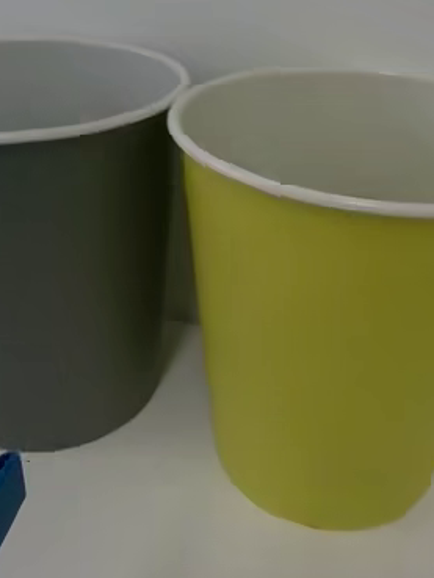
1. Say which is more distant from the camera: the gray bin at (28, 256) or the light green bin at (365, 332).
The gray bin
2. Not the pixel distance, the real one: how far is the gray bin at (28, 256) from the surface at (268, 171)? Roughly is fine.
17 cm
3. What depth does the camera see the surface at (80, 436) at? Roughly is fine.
42 cm
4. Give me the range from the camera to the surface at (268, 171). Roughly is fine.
40 cm
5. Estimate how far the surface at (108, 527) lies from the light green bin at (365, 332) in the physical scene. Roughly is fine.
21 cm
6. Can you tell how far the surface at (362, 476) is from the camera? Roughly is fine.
34 cm
